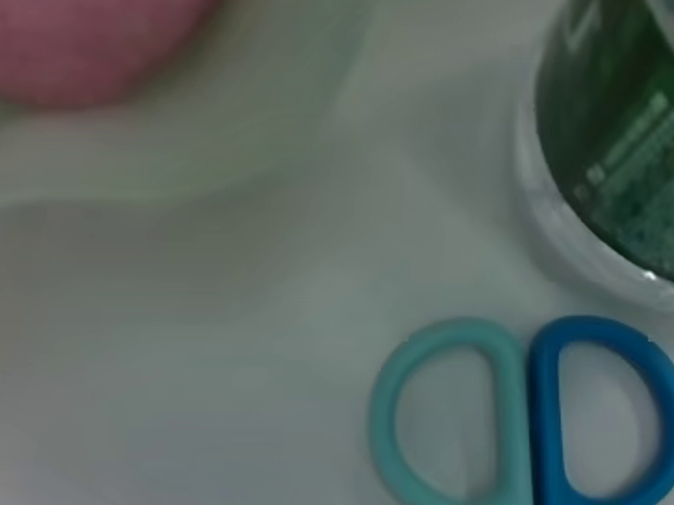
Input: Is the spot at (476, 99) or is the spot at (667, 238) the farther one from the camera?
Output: The spot at (476, 99).
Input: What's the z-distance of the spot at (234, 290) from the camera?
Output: 20.1 cm.
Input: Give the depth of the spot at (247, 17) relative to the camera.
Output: 18.4 cm.
